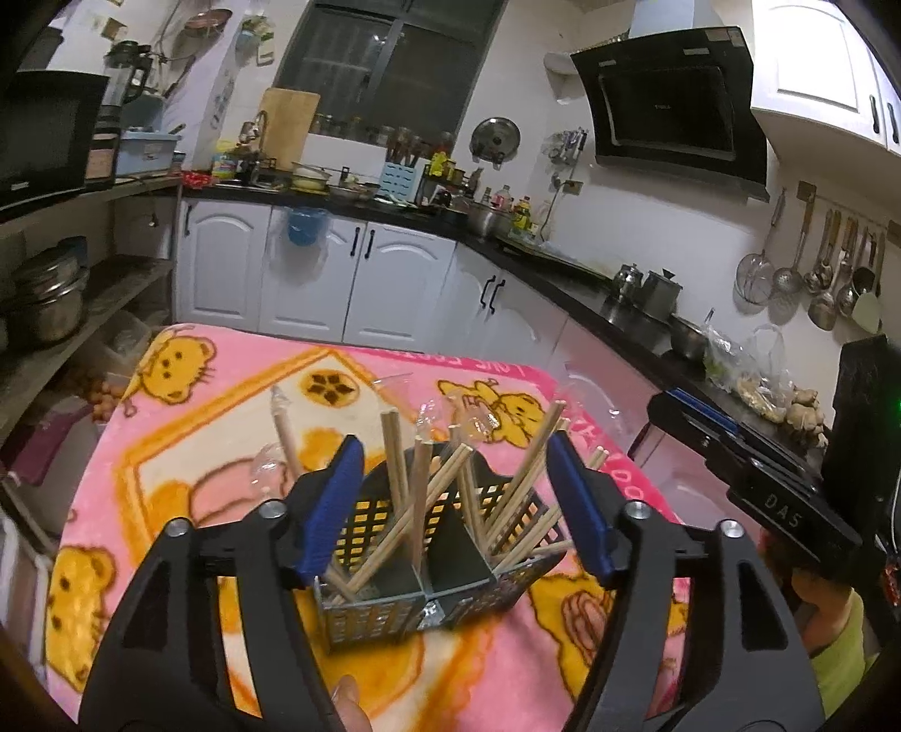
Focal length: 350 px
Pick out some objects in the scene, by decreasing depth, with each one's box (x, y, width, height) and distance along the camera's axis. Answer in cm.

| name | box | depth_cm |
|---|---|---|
| metal pot lid | [470, 117, 51, 47] | 175.1 |
| stainless steel pot | [467, 202, 45, 37] | 151.4 |
| wooden cutting board | [260, 88, 60, 83] | 135.5 |
| blue plastic container | [288, 208, 41, 38] | 115.2 |
| metal kettle | [612, 264, 31, 37] | 107.7 |
| wooden chopstick | [487, 400, 79, 144] | 26.1 |
| wooden chopstick | [494, 505, 68, 68] | 23.2 |
| wooden chopstick | [449, 425, 37, 131] | 22.4 |
| wooden chopstick | [348, 444, 124, 148] | 20.1 |
| wooden chopstick | [381, 409, 28, 106] | 20.0 |
| wooden chopstick | [409, 436, 25, 139] | 17.5 |
| wooden chopstick | [270, 386, 34, 99] | 16.7 |

